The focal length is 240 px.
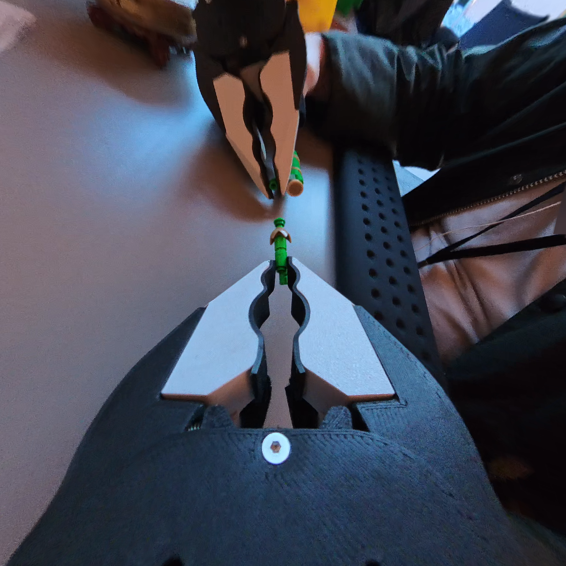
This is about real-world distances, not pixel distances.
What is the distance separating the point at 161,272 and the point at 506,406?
30.6 cm

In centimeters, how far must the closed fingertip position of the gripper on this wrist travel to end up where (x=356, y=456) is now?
11.6

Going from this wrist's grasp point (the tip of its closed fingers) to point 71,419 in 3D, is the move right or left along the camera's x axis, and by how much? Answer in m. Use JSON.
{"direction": "left", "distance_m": 0.094}

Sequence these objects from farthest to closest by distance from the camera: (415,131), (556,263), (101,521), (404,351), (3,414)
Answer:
(415,131) → (556,263) → (3,414) → (404,351) → (101,521)

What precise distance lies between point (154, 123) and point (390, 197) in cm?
26.5

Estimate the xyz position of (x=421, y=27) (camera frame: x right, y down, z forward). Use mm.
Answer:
(485, -894, 831)

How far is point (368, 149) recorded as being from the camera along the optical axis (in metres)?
0.334

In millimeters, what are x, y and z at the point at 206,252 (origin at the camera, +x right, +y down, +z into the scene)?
(-56, -22, 173)

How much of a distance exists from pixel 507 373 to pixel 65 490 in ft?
0.975

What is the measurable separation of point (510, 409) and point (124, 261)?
0.328m

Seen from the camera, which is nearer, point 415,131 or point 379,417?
point 379,417

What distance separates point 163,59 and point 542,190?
0.420m

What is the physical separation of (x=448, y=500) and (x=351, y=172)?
30.1 cm

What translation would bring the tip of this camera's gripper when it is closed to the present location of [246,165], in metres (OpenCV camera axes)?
(-0.032, -0.089, 0.056)

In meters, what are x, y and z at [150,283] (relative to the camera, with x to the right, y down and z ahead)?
(-0.082, 0.000, 0.147)

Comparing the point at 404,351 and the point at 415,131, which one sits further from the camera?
the point at 415,131

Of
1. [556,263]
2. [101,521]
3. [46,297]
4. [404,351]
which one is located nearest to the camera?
[101,521]

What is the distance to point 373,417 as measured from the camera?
5.9 cm

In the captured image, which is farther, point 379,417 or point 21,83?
point 21,83

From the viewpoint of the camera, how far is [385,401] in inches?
2.49

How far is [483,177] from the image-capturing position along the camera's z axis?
0.300 metres

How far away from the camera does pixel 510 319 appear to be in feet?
0.784

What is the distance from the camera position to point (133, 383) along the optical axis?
67 millimetres

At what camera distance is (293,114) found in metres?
0.191

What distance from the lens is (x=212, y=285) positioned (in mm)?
164

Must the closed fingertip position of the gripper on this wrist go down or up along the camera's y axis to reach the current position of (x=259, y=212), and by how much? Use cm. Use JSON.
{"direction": "up", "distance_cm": 5.0}

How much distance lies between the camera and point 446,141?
1.154 ft
